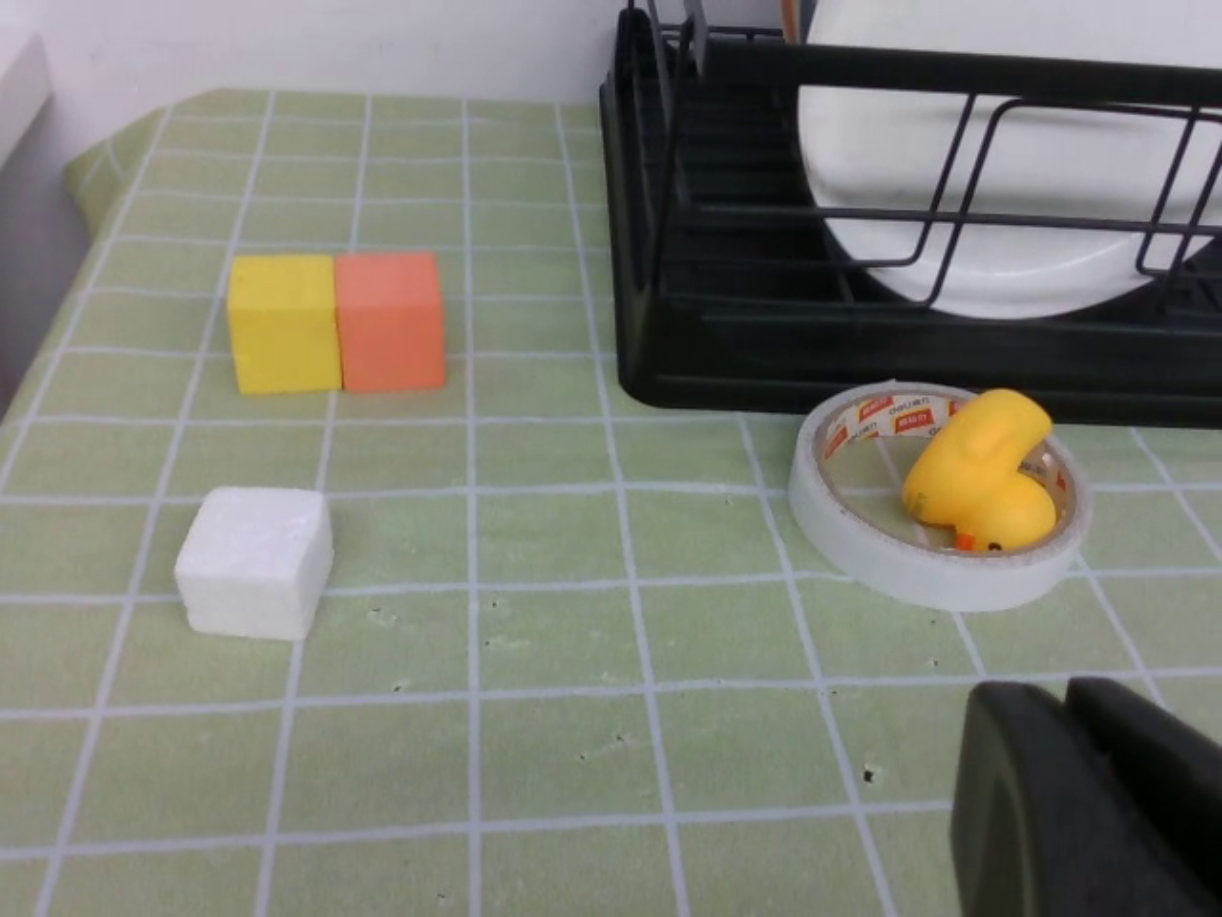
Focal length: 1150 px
estimated width of the white block (mm): 44
depth reading for the white block (mm): 329
